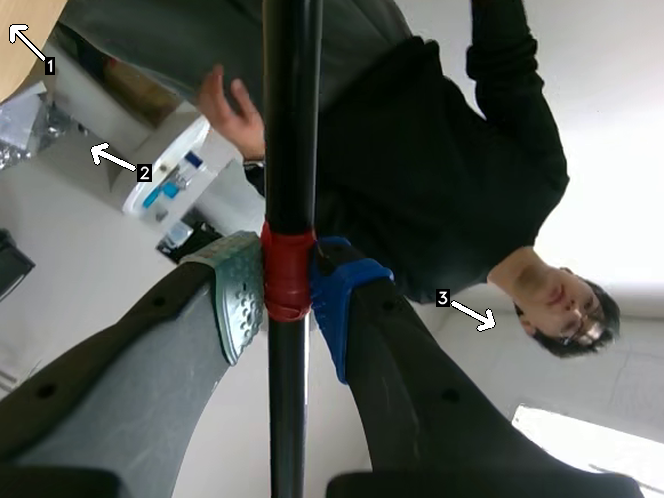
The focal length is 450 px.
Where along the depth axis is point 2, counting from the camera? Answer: 2.01 meters
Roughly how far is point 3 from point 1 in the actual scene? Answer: 2.44 meters
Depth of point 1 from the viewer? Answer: 0.31 meters
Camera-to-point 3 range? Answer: 2.42 meters
